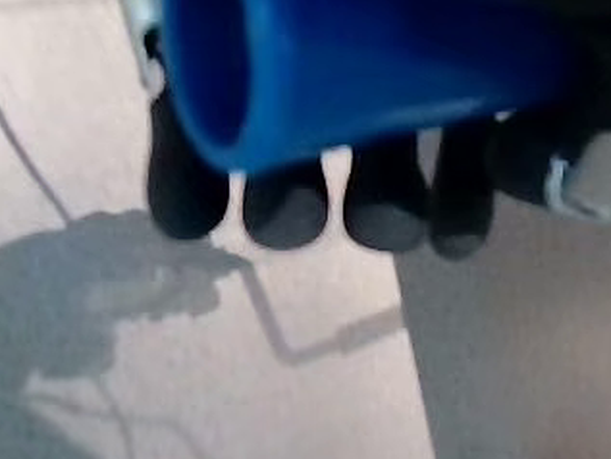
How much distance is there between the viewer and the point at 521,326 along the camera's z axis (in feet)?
1.90

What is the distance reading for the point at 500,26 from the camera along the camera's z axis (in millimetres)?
78

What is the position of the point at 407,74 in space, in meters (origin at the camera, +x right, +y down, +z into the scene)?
(0.013, -0.019, 0.075)

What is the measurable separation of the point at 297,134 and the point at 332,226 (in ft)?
1.40

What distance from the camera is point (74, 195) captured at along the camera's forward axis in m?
0.42

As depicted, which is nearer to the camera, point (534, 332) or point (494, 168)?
point (494, 168)

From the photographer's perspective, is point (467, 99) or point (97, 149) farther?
point (97, 149)

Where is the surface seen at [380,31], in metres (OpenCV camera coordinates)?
(0.009, -0.023, 0.072)

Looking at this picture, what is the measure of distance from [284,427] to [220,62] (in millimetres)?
426

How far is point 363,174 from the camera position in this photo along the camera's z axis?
0.13 m

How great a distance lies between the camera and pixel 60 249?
1.369 ft

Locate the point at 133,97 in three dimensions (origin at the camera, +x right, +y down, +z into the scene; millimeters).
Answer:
(-117, -90, 444)

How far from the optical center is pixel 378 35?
2.82 inches

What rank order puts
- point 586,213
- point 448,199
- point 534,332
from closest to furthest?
point 586,213 < point 448,199 < point 534,332

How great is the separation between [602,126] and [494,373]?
20.22 inches

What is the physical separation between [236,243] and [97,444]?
0.17 metres

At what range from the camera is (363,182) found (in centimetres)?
12.6

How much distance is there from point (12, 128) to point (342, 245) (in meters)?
0.25

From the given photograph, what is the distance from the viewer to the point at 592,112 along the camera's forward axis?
8.9cm

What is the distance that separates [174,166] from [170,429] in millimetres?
365

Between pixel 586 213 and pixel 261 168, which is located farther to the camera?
pixel 586 213

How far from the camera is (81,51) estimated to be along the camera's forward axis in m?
0.43

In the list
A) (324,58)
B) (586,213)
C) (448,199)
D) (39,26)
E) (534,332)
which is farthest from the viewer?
(534,332)
